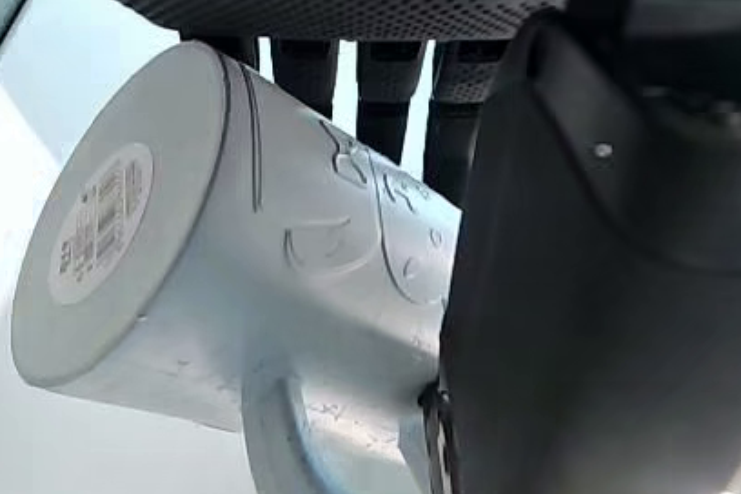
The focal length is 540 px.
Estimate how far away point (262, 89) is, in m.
0.086
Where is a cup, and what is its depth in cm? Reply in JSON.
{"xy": [213, 262], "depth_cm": 7.4}
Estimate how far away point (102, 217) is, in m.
0.089
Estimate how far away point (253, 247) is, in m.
0.077
